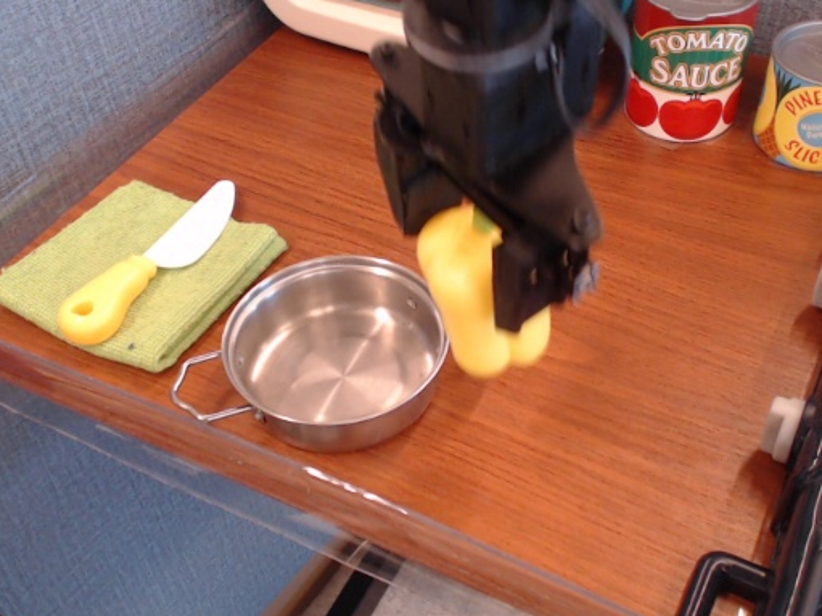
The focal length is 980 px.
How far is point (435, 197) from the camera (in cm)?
34.9
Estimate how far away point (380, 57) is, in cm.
31.2
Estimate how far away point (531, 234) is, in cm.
28.9
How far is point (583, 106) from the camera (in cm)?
29.2
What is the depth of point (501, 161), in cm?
28.3
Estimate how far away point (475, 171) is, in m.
0.283
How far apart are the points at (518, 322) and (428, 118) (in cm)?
7.1
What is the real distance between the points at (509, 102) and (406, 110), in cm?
5.8
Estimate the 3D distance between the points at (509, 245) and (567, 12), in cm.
7.0
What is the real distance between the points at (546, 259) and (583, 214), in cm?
1.8
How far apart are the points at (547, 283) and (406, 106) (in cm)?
7.1
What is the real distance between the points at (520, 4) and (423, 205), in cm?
11.7
